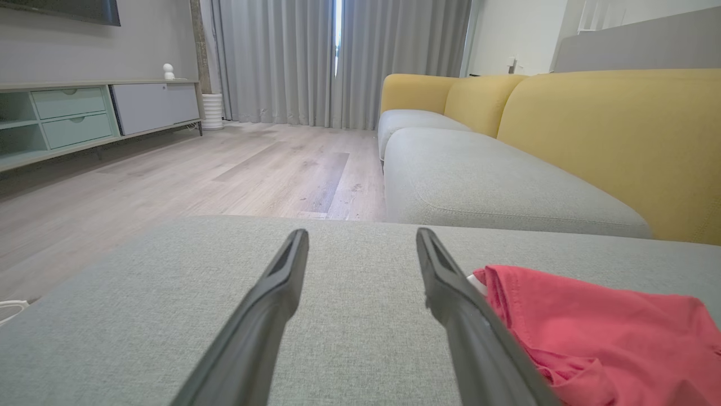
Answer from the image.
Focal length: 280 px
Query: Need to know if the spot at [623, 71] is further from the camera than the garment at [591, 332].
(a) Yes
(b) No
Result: (a) Yes
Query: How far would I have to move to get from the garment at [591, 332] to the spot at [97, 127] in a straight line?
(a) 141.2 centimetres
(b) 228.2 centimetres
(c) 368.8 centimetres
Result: (b) 228.2 centimetres
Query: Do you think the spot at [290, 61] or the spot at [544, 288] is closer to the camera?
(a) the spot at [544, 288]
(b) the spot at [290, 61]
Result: (a) the spot at [544, 288]
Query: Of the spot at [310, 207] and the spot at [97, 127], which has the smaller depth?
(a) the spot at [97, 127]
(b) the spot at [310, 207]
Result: (b) the spot at [310, 207]
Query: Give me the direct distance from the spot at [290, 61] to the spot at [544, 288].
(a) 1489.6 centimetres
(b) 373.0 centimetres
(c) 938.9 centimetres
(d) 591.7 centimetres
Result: (b) 373.0 centimetres
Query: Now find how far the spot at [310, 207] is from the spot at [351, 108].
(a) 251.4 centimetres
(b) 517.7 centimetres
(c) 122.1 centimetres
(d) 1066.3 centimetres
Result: (a) 251.4 centimetres
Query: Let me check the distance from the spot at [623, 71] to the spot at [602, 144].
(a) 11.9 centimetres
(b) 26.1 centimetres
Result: (b) 26.1 centimetres
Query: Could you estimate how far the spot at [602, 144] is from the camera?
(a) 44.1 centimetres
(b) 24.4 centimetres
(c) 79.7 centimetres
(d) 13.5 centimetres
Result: (c) 79.7 centimetres
